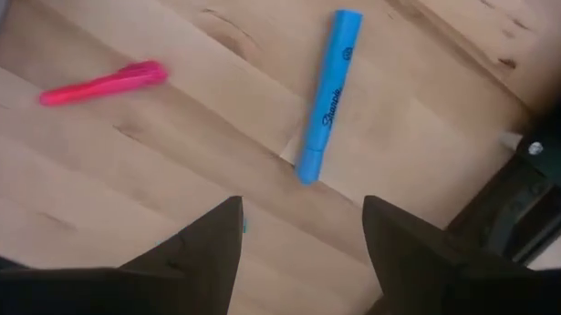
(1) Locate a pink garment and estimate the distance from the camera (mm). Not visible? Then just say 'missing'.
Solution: missing
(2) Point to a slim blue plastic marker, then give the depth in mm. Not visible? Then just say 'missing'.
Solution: (327, 96), 201 mm
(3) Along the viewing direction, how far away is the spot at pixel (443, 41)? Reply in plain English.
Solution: Somewhere near 210 mm.
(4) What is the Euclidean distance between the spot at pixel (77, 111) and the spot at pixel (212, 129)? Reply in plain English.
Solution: Estimated: 95 mm.
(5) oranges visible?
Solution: no
